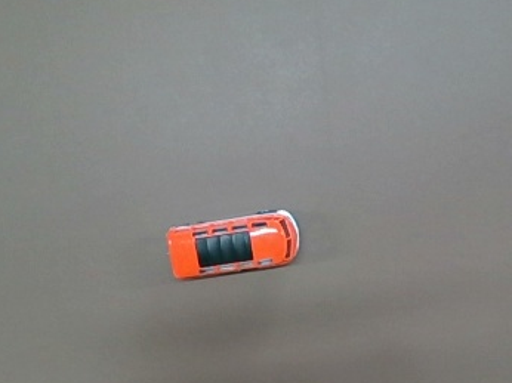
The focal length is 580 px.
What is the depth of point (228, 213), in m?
0.568
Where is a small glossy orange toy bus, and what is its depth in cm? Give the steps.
Position in the image: (261, 240)
Edge pixels: (169, 253), (298, 234)
Span in the image = √((298 - 169)² + (253 - 234)²) = 130 px
True span ≈ 12.1 cm
Distance = focal length × true span / span in the image = 580 × 12.1 / 130 = 54.0 cm
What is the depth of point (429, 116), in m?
0.556
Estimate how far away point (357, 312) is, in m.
0.586
